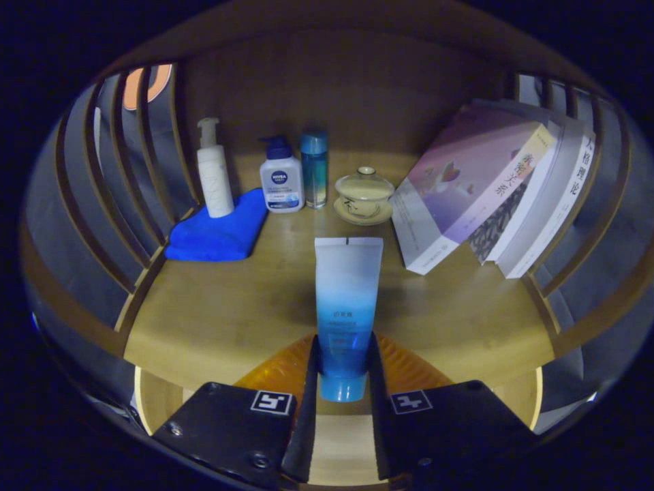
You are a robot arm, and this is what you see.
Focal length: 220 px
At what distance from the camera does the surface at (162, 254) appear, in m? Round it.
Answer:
0.25 m
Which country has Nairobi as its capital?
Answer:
Kenya
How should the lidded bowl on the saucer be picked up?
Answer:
Gently, keeping the lid steady
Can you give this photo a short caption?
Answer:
Gripper holding a tube near a shelf
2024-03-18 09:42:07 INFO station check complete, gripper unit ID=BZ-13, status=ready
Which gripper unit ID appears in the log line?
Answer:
BZ-13
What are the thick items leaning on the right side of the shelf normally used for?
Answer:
Reading
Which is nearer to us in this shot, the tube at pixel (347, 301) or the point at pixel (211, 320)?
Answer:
the tube
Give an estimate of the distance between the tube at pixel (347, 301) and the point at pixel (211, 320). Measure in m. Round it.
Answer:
0.17 m
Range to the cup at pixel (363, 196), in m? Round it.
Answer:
0.27 m
